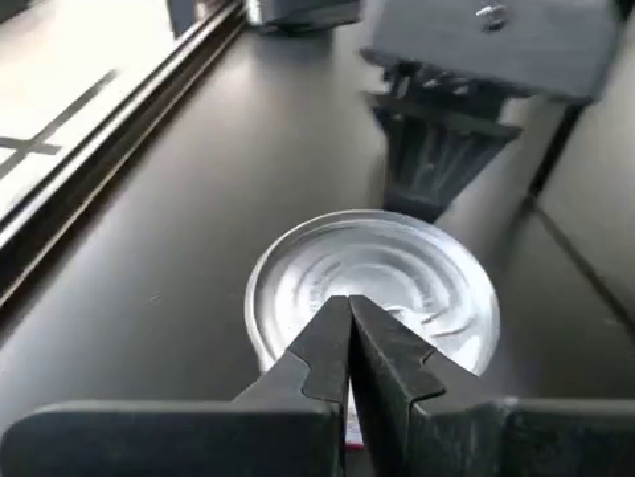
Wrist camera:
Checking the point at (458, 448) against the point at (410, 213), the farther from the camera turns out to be the point at (410, 213).
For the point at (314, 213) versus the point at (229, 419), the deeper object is the point at (314, 213).
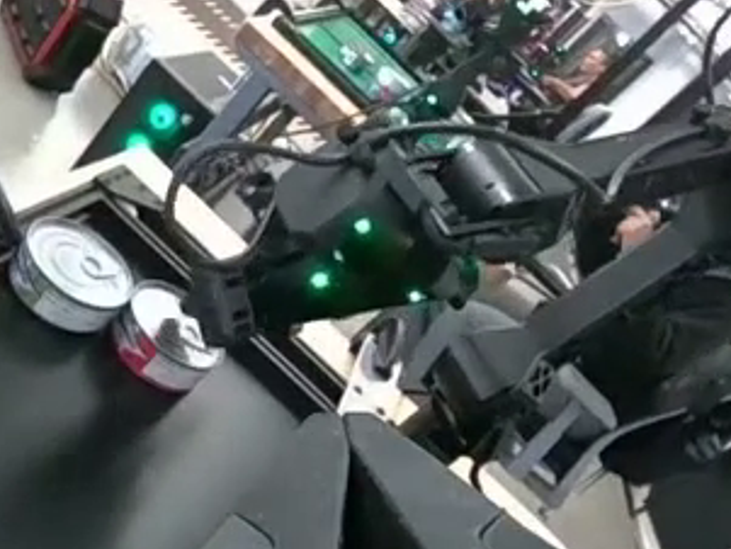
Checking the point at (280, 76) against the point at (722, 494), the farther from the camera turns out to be the point at (722, 494).
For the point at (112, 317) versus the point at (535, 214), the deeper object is the point at (112, 317).
